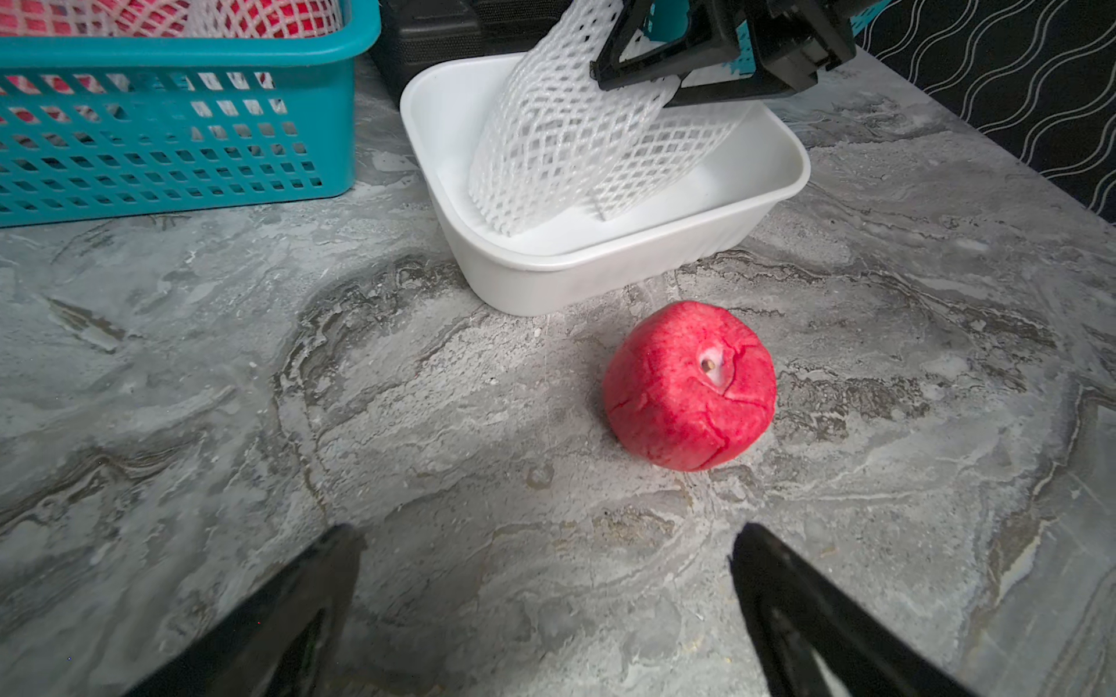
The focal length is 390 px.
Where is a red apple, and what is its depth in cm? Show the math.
Pixel: (687, 385)
Edges: (638, 456), (744, 324)
Apparent size = sqrt((744 - 638)^2 + (456 - 324)^2) = 169 px
True size: about 7.4 cm
Depth = focal length * true size / apparent size = 390 * 7.4 / 169 = 17.1 cm
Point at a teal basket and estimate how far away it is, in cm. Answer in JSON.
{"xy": [149, 126], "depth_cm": 18.7}
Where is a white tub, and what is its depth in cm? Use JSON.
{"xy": [575, 257], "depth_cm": 18.2}
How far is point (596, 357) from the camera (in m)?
0.233
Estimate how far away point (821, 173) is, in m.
0.367
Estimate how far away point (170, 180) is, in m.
0.214
